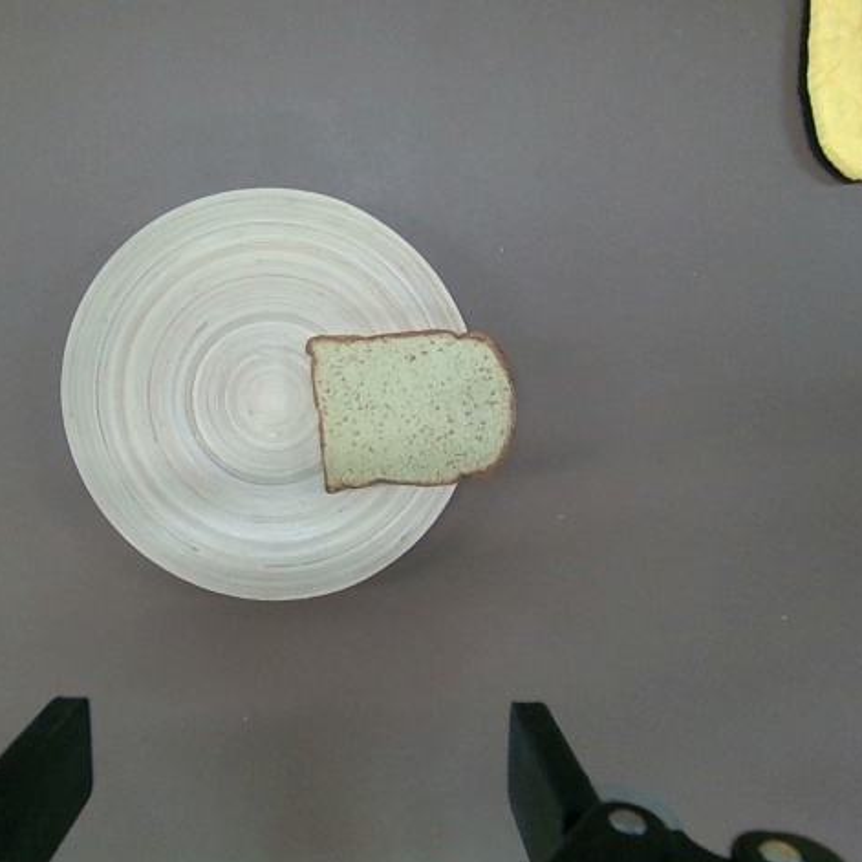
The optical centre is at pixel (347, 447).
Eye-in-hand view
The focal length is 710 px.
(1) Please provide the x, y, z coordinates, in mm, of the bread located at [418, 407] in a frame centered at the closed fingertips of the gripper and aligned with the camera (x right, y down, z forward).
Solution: (59, -90, 334)
